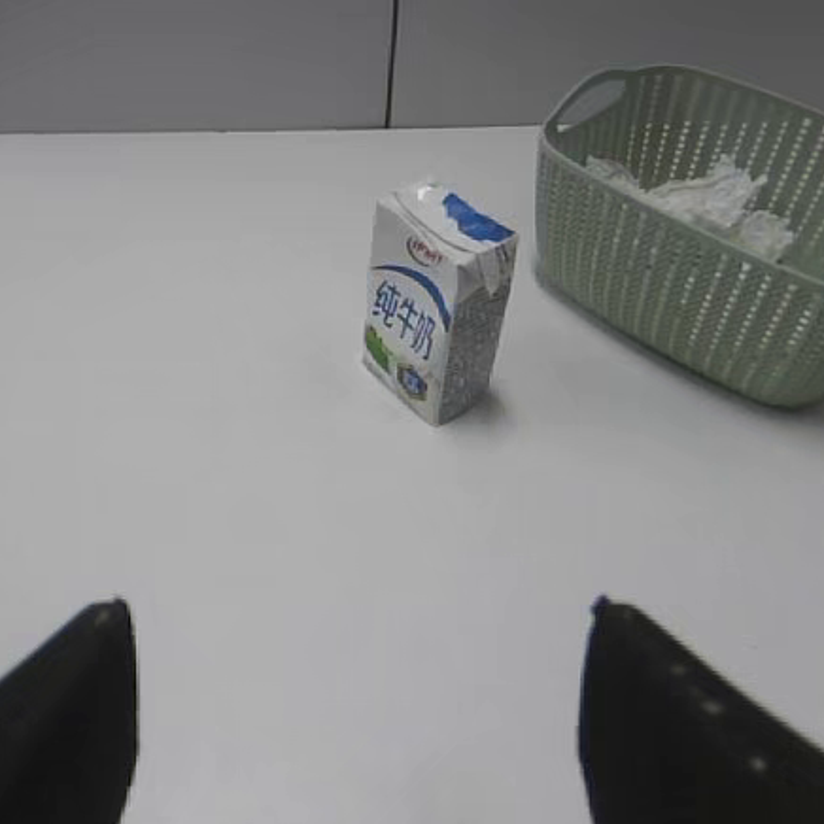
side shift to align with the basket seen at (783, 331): 21.2 centimetres to the right
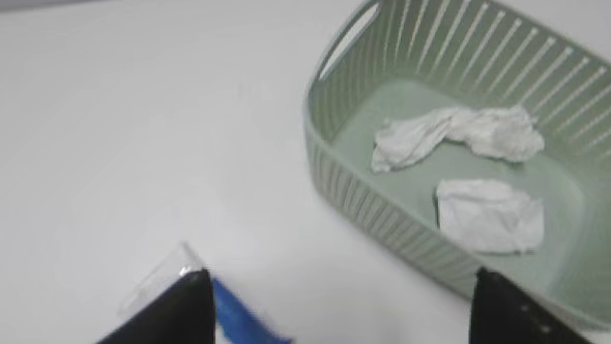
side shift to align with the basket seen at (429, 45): 5.8 centimetres to the right
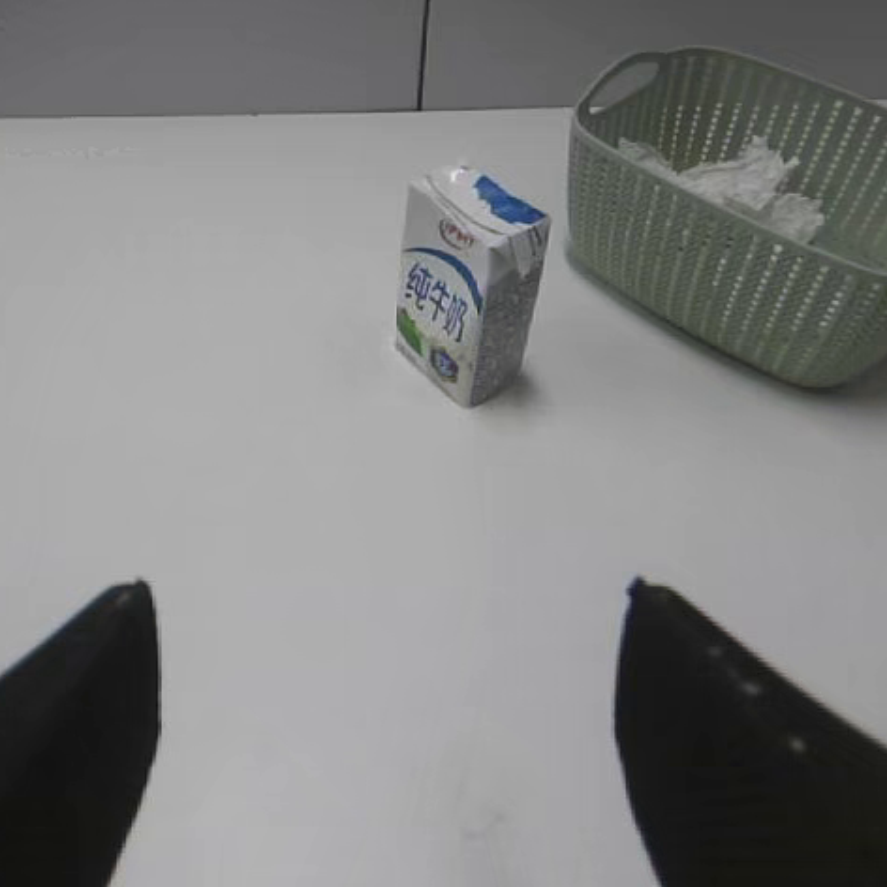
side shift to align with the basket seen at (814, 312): 21.3 centimetres to the right
